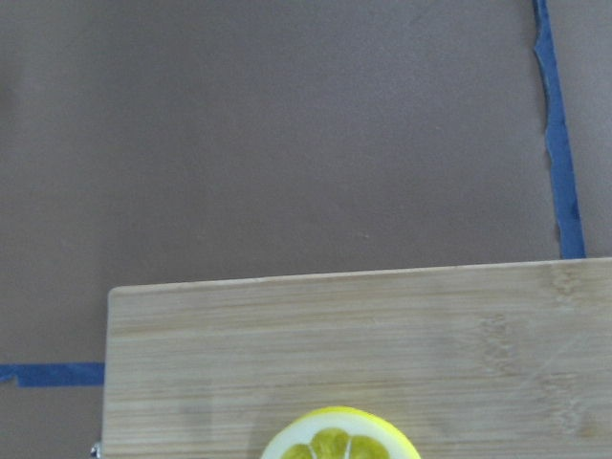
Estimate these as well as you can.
Input: How much distance separates the camera from the board @ (335,335)?
Output: around 17.6 cm
Input: The spot at pixel (69,102) — depth?
Output: around 22.7 cm
Input: How far does the camera sit from the spot at pixel (547,277)?
Output: around 17.3 cm
Input: closest to cam between the spot at pixel (39,200) and the spot at pixel (232,437)?
Output: the spot at pixel (232,437)
Input: What is the distance between the camera and the spot at pixel (424,170)?
Output: around 20.5 cm
Input: What's the range from the camera to the spot at pixel (204,326)?
Output: around 18.2 cm
Input: What's the camera's distance to the spot at pixel (545,186)?
Output: around 19.8 cm
